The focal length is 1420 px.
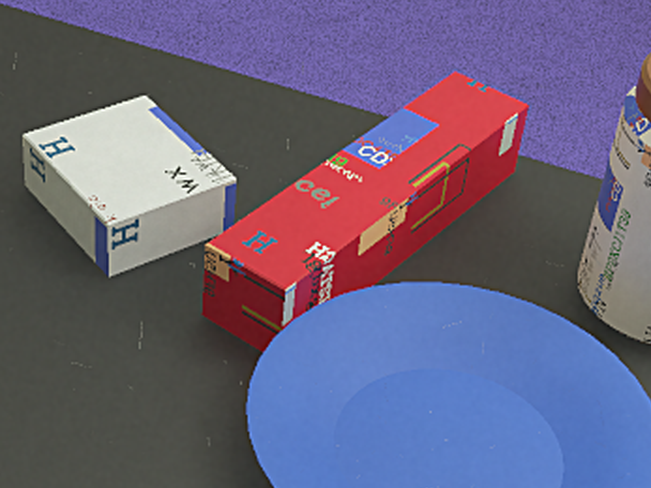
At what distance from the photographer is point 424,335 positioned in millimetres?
597

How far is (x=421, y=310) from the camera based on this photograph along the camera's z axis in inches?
23.65

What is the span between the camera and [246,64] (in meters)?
1.99

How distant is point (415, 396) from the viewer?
57.7 cm

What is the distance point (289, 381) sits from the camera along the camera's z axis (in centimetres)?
56.1

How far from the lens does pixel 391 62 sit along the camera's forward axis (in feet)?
6.64

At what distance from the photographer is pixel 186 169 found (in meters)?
0.64

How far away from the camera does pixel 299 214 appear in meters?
0.60

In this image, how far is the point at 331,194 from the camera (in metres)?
0.62
